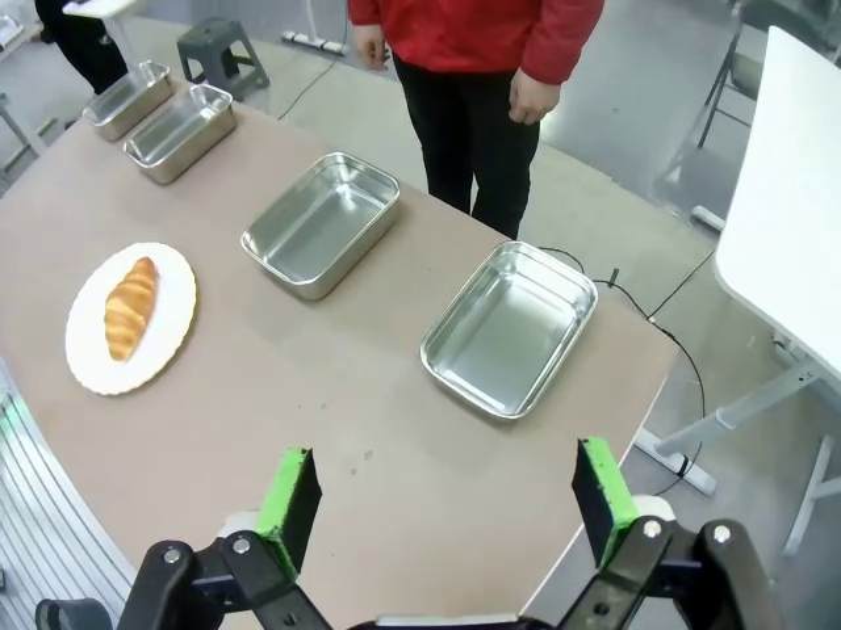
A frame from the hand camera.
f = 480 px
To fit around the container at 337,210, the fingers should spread 187 mm.
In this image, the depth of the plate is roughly 517 mm.
